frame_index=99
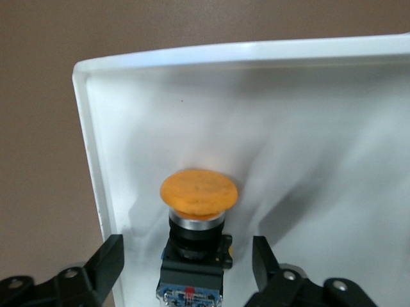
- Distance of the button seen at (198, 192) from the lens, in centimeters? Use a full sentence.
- The button seen at (198, 192) appears at a camera distance of 11.9 cm.
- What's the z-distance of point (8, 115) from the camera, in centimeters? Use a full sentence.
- The depth of point (8, 115) is 35.7 cm.
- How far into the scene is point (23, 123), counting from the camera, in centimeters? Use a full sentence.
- From the viewpoint of this photo, point (23, 123) is 36.0 cm away.
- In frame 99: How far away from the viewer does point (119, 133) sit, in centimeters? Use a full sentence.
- The estimated depth of point (119, 133) from the camera is 13.5 cm.
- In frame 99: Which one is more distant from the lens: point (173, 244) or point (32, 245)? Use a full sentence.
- Between point (173, 244) and point (32, 245), the greater distance from the camera belongs to point (32, 245).
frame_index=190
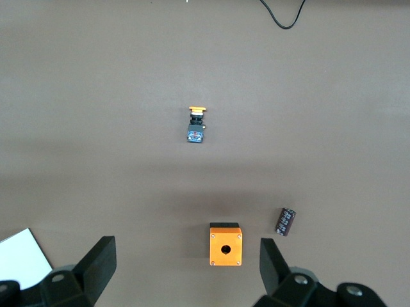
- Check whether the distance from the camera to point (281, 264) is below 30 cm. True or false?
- True
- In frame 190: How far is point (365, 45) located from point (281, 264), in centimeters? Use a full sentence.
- Taking depth into account, point (365, 45) and point (281, 264) are 63.1 cm apart.
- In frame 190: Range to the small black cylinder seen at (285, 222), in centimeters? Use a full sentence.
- In camera coordinates, the small black cylinder seen at (285, 222) has a depth of 58.6 cm.
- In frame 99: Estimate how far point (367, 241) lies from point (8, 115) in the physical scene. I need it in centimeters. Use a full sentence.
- The actual distance between point (8, 115) and point (367, 241) is close to 45.1 cm.
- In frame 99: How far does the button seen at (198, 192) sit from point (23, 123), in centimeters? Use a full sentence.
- The real-world distance between point (23, 123) and the button seen at (198, 192) is approximately 36.4 cm.
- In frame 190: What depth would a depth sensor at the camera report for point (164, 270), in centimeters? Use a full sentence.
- Measured from the camera, point (164, 270) is 62.9 cm away.
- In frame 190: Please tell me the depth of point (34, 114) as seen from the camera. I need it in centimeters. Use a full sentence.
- Point (34, 114) appears at a camera distance of 57.9 cm.
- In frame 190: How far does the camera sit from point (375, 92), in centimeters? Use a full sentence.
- The picture puts point (375, 92) at a depth of 57.5 cm.
